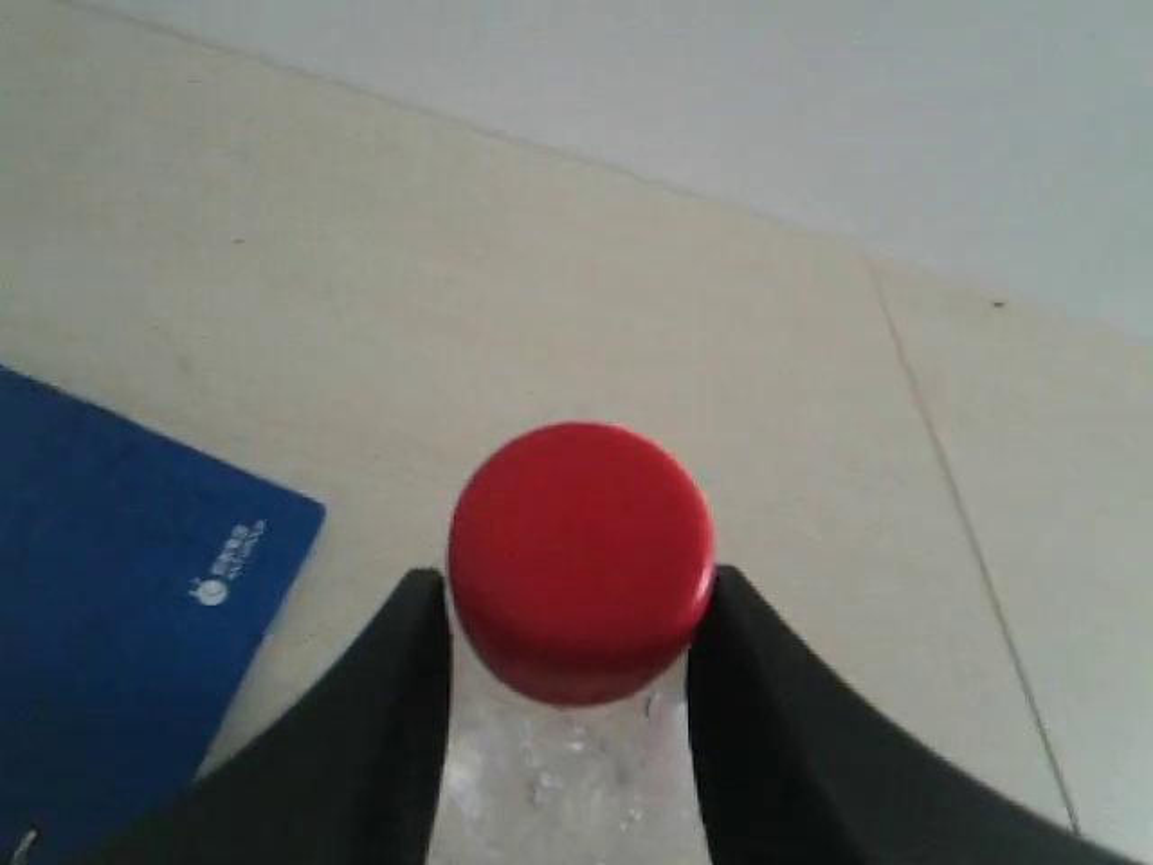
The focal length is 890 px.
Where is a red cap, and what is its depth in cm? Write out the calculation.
Position in the image: (582, 530)
Endpoints: (449, 563), (712, 563)
Apparent span = 712 - 449 = 263 px
True span: about 3.0 cm
Distance = focal length * true span / apparent span = 890 * 3.0 / 263 = 10.2 cm
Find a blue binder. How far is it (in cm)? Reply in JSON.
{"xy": [150, 557], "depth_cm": 30.0}
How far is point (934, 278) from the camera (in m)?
0.655
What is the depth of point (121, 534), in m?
0.301
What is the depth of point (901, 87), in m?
0.534
